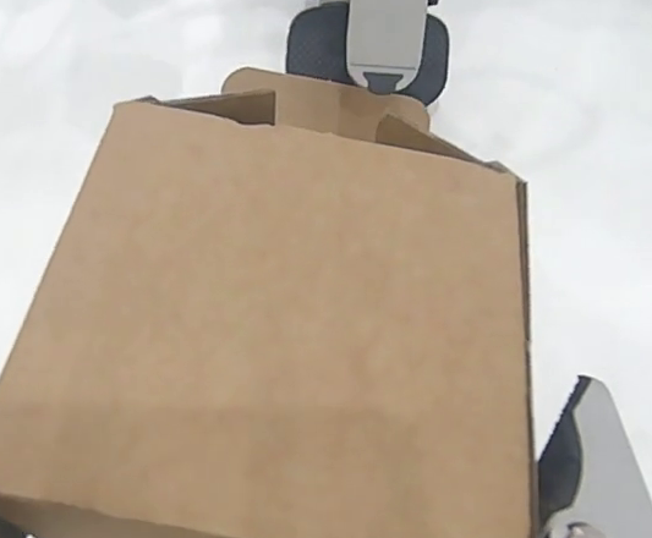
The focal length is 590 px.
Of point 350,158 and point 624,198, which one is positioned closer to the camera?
point 350,158

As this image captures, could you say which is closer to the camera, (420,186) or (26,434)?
(26,434)

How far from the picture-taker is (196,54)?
24.1 cm

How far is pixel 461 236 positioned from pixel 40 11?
0.712 ft

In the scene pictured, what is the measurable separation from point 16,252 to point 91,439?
0.13 m

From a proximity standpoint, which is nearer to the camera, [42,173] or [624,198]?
[42,173]

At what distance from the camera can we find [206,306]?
98 millimetres

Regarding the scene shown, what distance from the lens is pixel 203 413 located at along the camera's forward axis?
88 millimetres

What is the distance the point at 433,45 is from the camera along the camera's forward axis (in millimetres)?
207

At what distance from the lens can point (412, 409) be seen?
9.4cm

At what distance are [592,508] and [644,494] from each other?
0.035 ft

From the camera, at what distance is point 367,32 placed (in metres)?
0.18

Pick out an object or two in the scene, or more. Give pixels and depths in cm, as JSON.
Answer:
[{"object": "carton", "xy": [269, 360], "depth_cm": 9.4}]

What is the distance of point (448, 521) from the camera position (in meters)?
0.09

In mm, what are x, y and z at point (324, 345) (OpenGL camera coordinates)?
(0, -13, -97)

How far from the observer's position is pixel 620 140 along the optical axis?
9.76 inches

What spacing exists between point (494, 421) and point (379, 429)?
0.02 m

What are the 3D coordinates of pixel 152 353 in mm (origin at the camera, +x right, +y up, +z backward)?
(-28, -14, -92)
